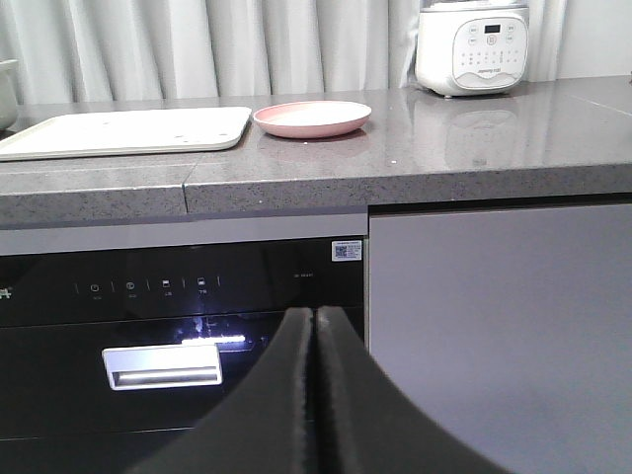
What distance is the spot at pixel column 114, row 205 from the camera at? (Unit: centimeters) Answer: 60 cm.
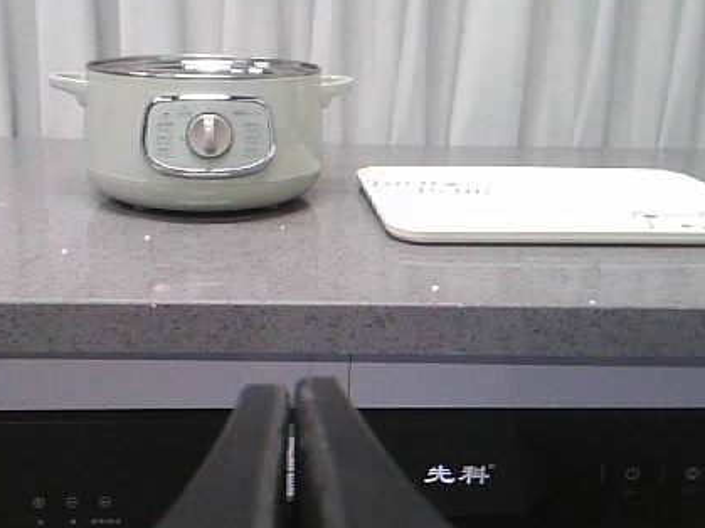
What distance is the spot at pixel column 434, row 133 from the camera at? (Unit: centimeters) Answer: 122 cm.
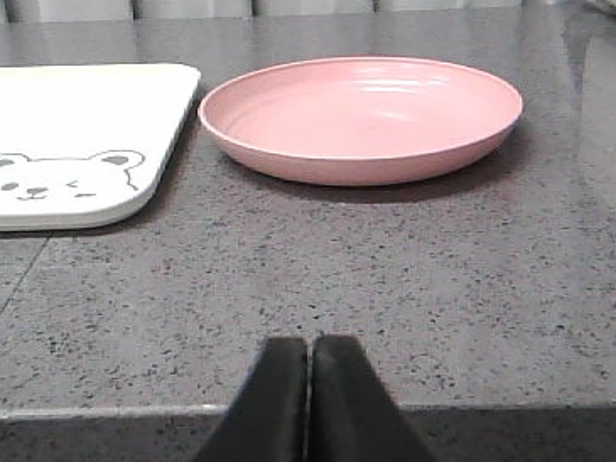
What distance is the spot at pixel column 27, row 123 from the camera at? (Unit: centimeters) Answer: 57 cm.
